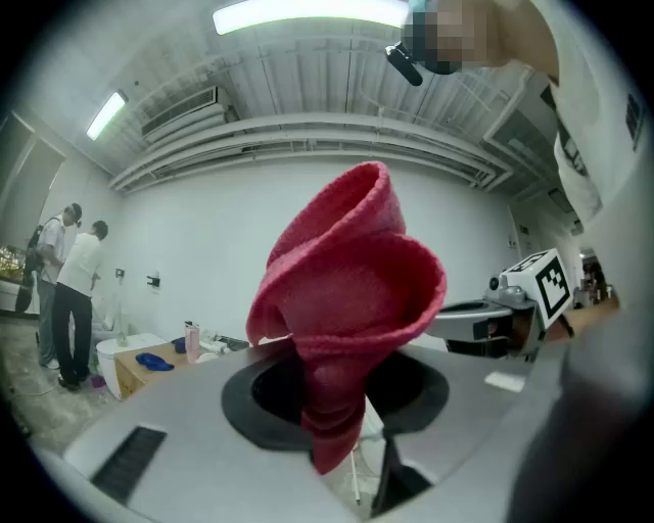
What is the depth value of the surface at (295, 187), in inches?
57 in
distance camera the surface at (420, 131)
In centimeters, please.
102 cm
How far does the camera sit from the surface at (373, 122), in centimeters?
102 cm
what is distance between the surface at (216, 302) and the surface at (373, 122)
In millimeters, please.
2125 mm
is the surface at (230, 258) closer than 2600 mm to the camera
Yes
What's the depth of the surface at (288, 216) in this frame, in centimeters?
138 cm
